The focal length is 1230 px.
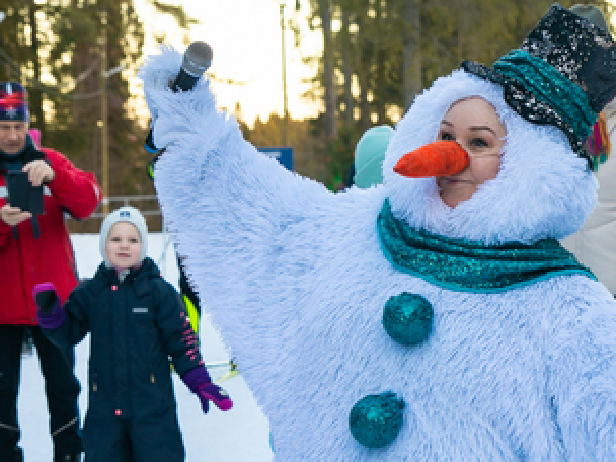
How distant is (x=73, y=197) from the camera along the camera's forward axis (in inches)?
233

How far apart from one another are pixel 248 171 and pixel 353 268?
16.1 inches

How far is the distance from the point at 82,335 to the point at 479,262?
3.28 m

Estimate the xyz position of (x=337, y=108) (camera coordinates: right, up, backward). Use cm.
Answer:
(65, 267, -2748)

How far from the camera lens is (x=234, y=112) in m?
3.04

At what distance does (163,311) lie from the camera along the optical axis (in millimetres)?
5356

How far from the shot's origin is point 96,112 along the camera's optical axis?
3580 centimetres

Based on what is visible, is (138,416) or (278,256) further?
(138,416)

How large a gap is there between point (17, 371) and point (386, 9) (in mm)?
14852

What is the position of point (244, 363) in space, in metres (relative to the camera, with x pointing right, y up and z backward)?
(-0.14, -0.29, -2.71)

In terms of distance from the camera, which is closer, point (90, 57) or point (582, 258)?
point (582, 258)

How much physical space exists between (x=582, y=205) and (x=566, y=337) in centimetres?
34

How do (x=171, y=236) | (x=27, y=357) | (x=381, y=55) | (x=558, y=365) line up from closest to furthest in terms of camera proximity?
1. (x=558, y=365)
2. (x=171, y=236)
3. (x=27, y=357)
4. (x=381, y=55)

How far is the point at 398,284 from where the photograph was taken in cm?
253

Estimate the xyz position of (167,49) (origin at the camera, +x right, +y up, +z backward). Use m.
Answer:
(-0.33, 0.42, -2.92)

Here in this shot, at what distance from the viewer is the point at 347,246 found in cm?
268

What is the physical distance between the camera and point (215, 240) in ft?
9.28

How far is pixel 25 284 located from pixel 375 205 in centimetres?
349

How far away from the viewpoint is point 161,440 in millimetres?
5219

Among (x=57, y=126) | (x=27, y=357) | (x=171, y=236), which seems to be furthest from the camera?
(x=57, y=126)

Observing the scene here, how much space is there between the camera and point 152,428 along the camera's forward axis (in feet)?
17.1

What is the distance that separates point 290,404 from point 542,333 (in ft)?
1.83

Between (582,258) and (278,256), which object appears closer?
(278,256)
